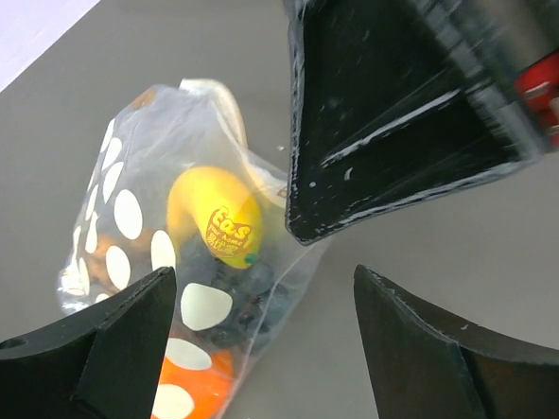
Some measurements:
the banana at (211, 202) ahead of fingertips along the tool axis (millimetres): 43
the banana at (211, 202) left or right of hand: left
